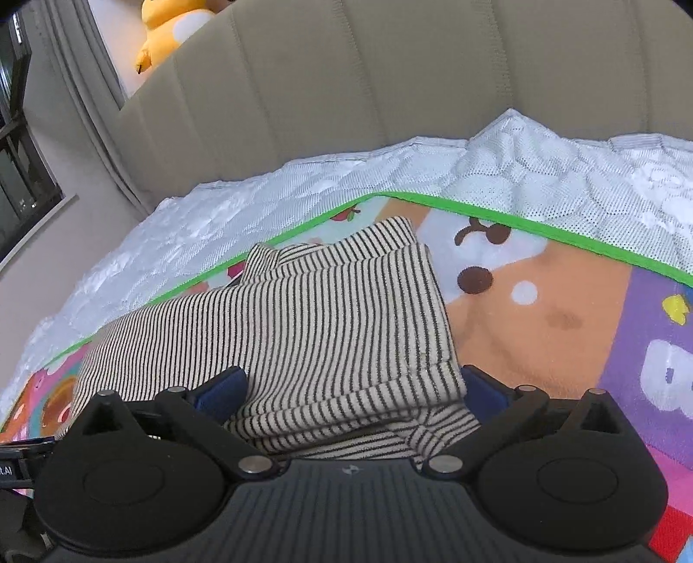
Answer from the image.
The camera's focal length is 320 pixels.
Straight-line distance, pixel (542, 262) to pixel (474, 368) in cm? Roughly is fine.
9
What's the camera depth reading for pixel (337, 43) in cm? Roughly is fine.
33
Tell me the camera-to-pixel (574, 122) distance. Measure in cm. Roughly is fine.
27
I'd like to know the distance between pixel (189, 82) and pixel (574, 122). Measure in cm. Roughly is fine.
62
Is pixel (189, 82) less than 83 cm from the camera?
Yes.
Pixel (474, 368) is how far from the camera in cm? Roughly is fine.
11
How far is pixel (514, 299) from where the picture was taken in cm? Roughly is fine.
15
